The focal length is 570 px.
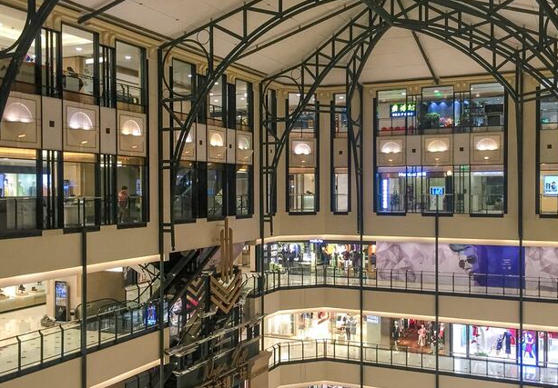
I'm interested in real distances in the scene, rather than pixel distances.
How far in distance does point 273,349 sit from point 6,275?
575 inches

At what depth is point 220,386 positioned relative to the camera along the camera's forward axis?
21831 millimetres

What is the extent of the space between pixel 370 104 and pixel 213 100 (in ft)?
28.4

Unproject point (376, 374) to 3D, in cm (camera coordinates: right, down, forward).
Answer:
(459, 853, 2666)

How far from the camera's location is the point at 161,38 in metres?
19.3

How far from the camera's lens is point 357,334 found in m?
29.9

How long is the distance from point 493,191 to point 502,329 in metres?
6.96

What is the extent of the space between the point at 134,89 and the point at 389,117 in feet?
44.7

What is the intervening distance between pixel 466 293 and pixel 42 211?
716 inches

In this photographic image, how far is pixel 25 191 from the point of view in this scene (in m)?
15.5

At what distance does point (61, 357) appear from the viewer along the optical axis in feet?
52.6

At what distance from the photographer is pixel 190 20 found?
18.8m

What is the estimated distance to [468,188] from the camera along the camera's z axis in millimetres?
26317

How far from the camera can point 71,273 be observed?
16.8m

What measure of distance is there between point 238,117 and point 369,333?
13181 millimetres

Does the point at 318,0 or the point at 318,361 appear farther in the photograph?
the point at 318,361

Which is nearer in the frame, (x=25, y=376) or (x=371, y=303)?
(x=25, y=376)

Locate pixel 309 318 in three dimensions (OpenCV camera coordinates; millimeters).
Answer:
(1639, 6769, 30892)

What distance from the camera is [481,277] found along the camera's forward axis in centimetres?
2555

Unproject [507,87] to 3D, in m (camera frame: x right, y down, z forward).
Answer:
(9.17, -4.27, 22.46)

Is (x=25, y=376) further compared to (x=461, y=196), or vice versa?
(x=461, y=196)

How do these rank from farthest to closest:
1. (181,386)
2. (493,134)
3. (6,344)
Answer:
(493,134) > (181,386) > (6,344)

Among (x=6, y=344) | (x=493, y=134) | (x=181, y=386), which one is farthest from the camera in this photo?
(x=493, y=134)
